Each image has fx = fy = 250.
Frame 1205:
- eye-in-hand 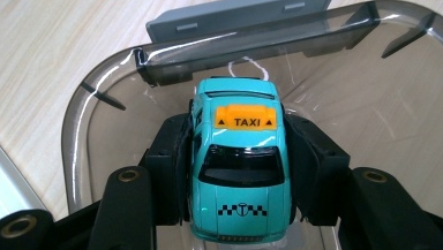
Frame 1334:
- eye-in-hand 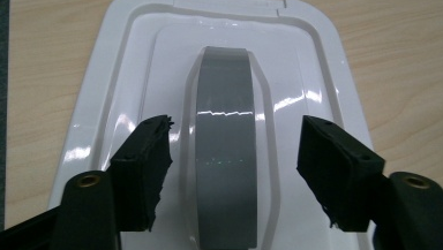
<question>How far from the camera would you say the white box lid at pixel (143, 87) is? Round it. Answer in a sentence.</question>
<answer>The camera depth at the white box lid at pixel (143, 87) is 15 cm.</answer>
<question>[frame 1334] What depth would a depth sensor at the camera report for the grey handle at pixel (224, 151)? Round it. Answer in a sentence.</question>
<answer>The image puts the grey handle at pixel (224, 151) at a depth of 10 cm.</answer>
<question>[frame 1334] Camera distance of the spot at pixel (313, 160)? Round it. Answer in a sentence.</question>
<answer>Judging by eye, the spot at pixel (313, 160) is 9 cm from the camera.</answer>
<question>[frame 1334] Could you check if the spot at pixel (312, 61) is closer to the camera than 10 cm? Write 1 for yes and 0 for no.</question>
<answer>0</answer>
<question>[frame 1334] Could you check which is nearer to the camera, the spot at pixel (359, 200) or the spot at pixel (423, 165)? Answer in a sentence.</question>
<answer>Out of the spot at pixel (359, 200) and the spot at pixel (423, 165), closest to the camera is the spot at pixel (359, 200).</answer>
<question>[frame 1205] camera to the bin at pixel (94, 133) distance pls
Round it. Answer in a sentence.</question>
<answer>The bin at pixel (94, 133) is at a depth of 10 cm.</answer>
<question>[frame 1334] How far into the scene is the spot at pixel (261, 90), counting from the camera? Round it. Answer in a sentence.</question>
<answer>From where the picture was taken, the spot at pixel (261, 90) is about 17 cm away.</answer>
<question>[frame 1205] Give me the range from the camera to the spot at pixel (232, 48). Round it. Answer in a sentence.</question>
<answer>Relative to the camera, the spot at pixel (232, 48) sits at a depth of 10 cm.</answer>
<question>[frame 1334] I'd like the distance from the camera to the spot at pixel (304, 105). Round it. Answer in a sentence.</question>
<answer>The z-distance from the camera to the spot at pixel (304, 105) is 16 cm.</answer>
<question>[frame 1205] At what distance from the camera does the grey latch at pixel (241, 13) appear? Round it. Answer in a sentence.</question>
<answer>The grey latch at pixel (241, 13) has a depth from the camera of 11 cm.</answer>
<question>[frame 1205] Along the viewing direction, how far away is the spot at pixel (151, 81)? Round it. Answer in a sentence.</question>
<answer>The z-distance from the camera to the spot at pixel (151, 81) is 11 cm.</answer>
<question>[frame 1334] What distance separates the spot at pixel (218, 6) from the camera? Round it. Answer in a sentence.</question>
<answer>The spot at pixel (218, 6) is at a depth of 18 cm.</answer>
